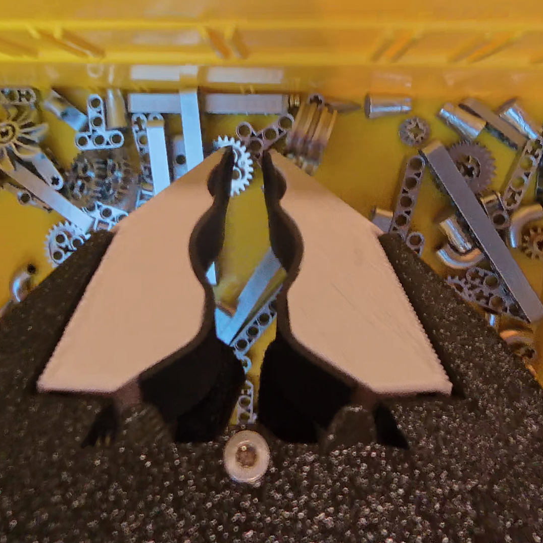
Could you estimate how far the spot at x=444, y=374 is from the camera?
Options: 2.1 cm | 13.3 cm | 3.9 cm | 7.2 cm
7.2 cm
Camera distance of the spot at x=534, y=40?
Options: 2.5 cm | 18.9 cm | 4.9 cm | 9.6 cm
9.6 cm
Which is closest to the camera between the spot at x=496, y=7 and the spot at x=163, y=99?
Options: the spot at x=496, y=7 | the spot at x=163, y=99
the spot at x=496, y=7
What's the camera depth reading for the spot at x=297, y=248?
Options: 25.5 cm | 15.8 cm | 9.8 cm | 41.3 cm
9.8 cm
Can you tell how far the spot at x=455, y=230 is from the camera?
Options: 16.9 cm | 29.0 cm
16.9 cm
